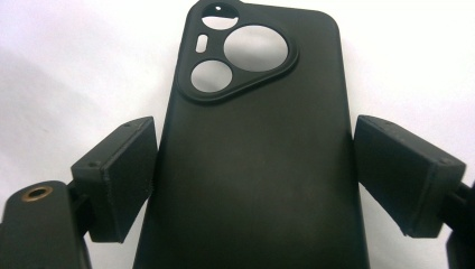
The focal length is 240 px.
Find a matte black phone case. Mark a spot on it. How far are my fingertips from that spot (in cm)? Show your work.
Where the fingertips would meet: at (256, 148), depth ≈ 11.2 cm
Matte black phone case: at (254, 207), depth ≈ 8.0 cm
Ahead = object depth - fingertip depth = 8.0 - 11.2 = -3.2 cm
Right of the fingertips ≈ -0.3 cm
Down from the fingertips ≈ 1.8 cm
Straight-line distance = √(ahead² + right² + down²) = √((-3.2)² + (-0.3)² + 1.8²) = 3.7 cm
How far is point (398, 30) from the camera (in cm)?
15.1
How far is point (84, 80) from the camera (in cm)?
15.6
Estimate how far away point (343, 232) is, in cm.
7.7
